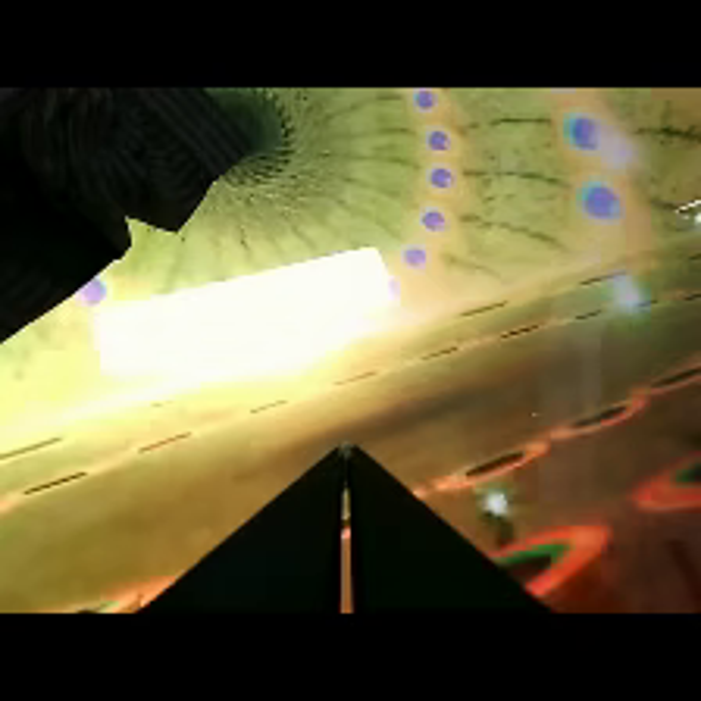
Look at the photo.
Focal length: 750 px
**What's the depth to point (x=245, y=220)? A rough figure will do.**
581 millimetres

**Guess how far point (x=139, y=474) is from the lens. A rough figure will do.**
496 millimetres

**Any idea how far point (x=167, y=217) is from point (x=139, y=474)? A rough figure will do.**
190 millimetres

**distance from point (x=392, y=283) to point (x=411, y=167)? A rough figure will do.**
112 millimetres

